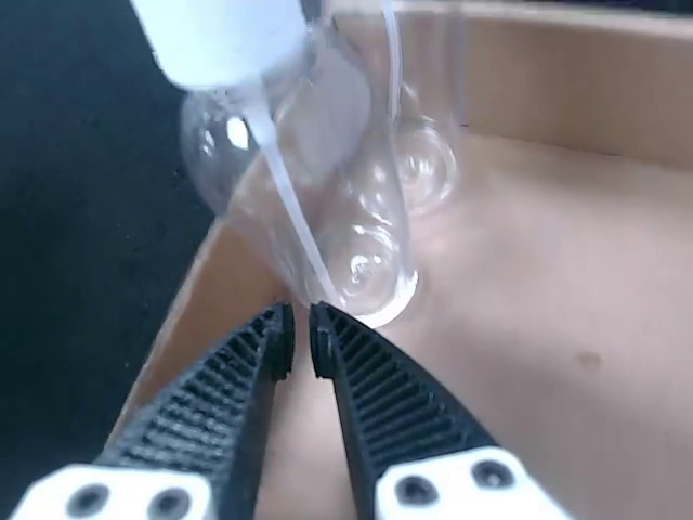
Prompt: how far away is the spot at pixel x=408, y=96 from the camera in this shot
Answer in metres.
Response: 0.17 metres

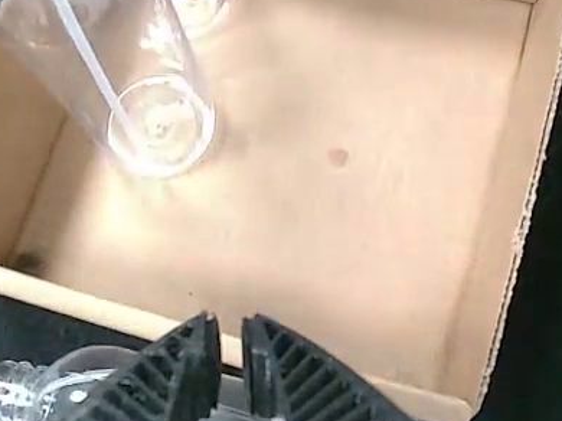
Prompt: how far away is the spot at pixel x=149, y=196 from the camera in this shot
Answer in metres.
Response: 0.22 metres

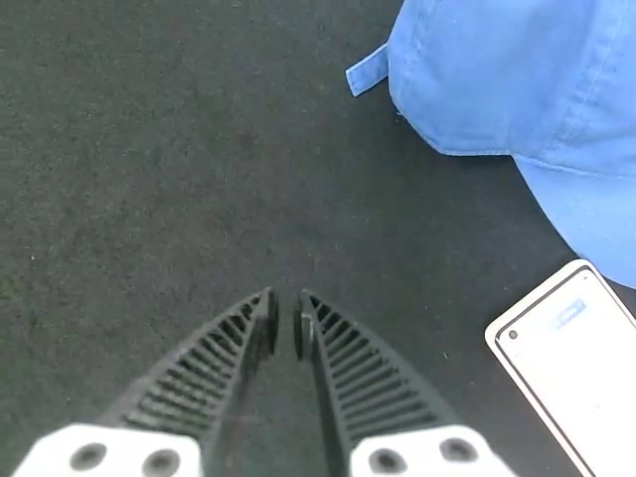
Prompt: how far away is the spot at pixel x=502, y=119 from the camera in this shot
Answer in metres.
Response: 0.21 metres

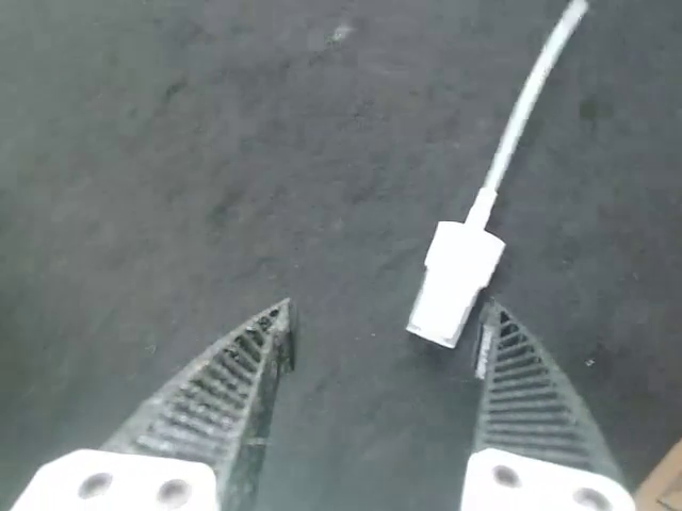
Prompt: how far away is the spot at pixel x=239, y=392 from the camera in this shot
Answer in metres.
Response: 0.10 metres

